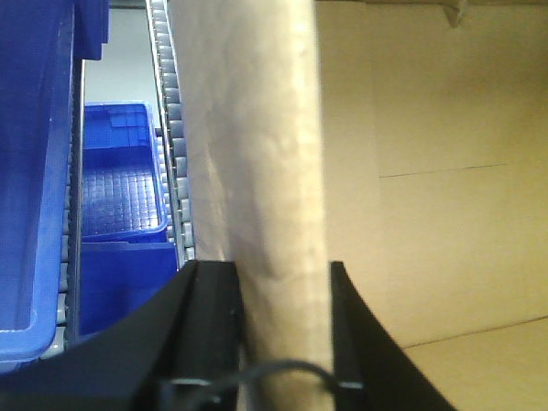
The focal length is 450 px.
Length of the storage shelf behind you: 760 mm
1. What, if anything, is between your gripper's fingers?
A tall tan object that looks like cardboard sits between my two dark fingers.
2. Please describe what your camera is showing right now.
My dark gripper fingers are on either side of a blurry, tan, cardboard-like object, with blue plastic containers and a metal roller track on the left and plain tan panels on the right.
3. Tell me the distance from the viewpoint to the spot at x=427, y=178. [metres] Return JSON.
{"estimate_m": 0.358}
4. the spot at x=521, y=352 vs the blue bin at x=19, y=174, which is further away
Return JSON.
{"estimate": "blue bin at x=19, y=174"}
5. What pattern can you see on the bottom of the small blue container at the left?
It has a grid pattern of small squares.
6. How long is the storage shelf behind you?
The storage shelf behind me is 760 mm long.
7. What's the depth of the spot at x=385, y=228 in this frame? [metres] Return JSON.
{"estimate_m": 0.345}
